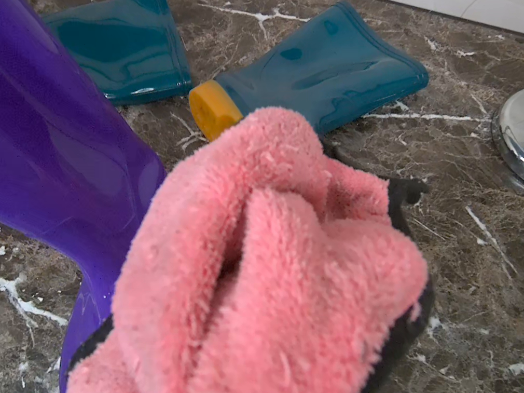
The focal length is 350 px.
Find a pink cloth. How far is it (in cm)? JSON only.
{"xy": [249, 297], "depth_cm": 6.7}
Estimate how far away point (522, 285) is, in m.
0.377
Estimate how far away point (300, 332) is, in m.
0.064
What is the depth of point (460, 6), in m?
0.553
